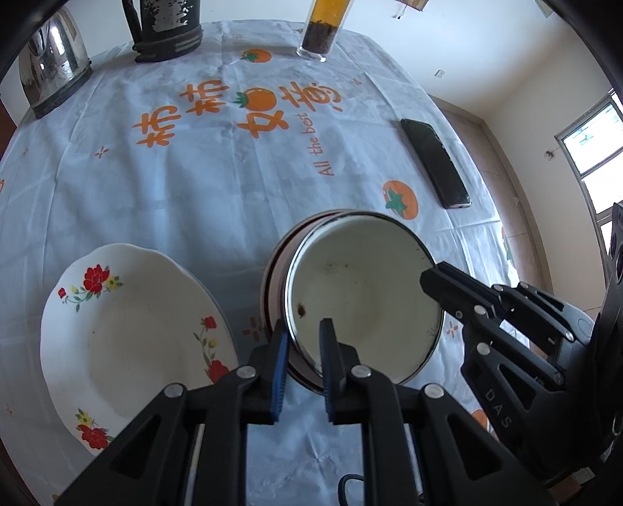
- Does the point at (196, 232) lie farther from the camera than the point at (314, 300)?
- yes
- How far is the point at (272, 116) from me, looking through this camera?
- Somewhere near 9.7 inches.
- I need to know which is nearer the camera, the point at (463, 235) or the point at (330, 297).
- Looks like the point at (330, 297).
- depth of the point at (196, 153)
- Roughly 8.3 inches.
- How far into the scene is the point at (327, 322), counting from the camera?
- Roughly 4.6 inches.
